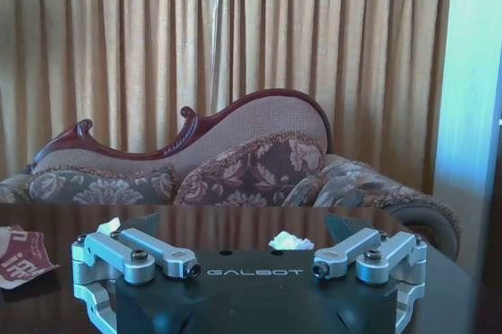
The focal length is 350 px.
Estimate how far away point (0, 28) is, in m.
2.341
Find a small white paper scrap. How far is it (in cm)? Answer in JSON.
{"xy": [284, 241], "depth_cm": 55.0}
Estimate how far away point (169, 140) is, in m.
2.500
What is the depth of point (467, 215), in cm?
188.1
